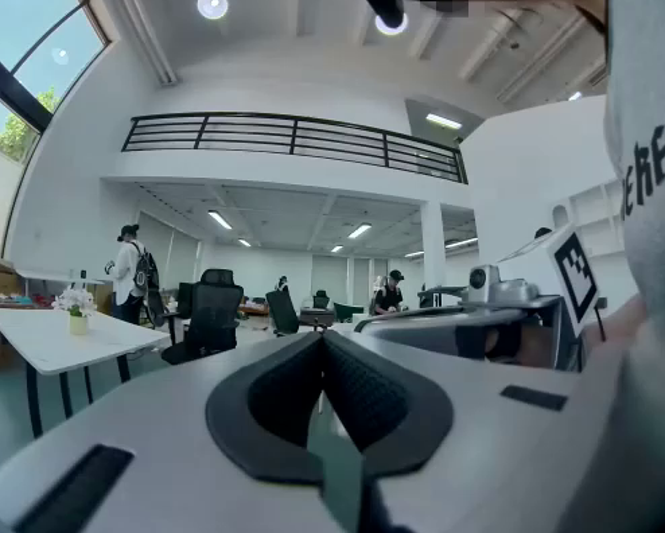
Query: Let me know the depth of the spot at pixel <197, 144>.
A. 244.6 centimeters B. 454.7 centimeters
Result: A. 244.6 centimeters
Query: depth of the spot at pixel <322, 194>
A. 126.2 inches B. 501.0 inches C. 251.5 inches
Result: A. 126.2 inches
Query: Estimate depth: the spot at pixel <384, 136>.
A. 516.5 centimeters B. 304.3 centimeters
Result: B. 304.3 centimeters
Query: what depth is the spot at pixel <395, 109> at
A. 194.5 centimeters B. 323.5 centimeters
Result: B. 323.5 centimeters
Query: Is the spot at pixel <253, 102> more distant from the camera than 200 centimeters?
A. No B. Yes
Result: B. Yes
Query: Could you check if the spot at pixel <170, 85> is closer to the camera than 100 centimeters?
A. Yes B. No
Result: B. No
